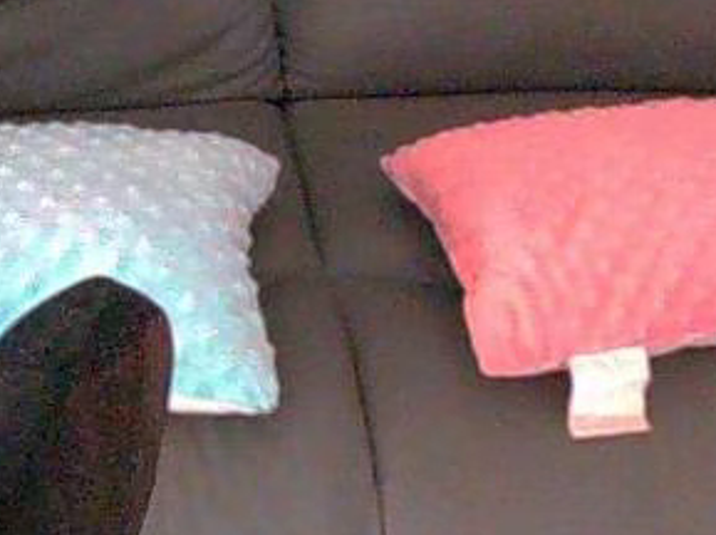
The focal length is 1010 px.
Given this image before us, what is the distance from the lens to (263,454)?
0.541m

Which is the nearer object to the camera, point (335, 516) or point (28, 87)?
point (335, 516)

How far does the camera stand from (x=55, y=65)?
0.852m

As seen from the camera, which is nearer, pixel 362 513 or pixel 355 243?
pixel 362 513

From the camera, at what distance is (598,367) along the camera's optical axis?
56.3 cm

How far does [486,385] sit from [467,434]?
36 mm

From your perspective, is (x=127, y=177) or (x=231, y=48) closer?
(x=127, y=177)

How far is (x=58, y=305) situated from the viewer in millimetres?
95

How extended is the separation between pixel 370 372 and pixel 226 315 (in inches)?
4.00

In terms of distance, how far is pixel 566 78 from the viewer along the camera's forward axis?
938 millimetres

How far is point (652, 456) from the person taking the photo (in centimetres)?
56.2

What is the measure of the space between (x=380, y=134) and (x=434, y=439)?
0.362m

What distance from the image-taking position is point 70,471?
0.076 meters

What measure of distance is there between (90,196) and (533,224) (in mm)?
250

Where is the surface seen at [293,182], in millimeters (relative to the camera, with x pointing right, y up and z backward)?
(-49, 66, -790)

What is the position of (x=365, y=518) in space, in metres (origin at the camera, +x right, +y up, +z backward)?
(0.004, -0.133, -0.533)

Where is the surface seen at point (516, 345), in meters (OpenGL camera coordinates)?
(0.089, -0.044, -0.558)

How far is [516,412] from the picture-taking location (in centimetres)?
57.0

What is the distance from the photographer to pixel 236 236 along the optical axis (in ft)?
1.918

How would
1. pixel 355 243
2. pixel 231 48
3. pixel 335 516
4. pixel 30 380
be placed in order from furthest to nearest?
pixel 231 48
pixel 355 243
pixel 335 516
pixel 30 380

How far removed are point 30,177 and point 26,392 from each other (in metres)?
0.508

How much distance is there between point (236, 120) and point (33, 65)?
0.560 feet

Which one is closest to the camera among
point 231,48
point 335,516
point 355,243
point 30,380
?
point 30,380
